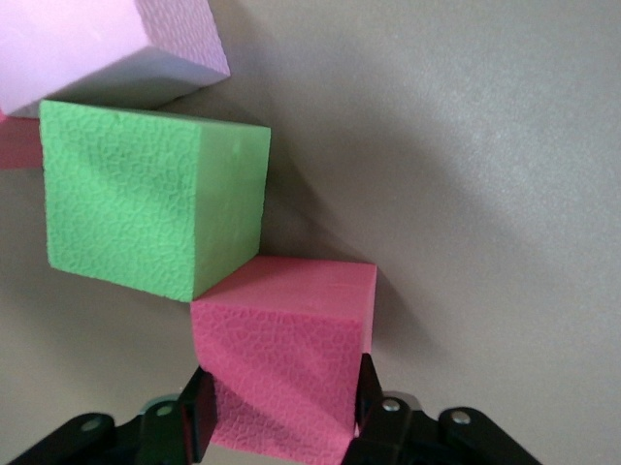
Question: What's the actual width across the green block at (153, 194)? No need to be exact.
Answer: 3 in

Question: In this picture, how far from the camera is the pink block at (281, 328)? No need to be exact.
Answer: 5 in

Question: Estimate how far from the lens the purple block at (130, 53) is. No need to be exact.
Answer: 4 in

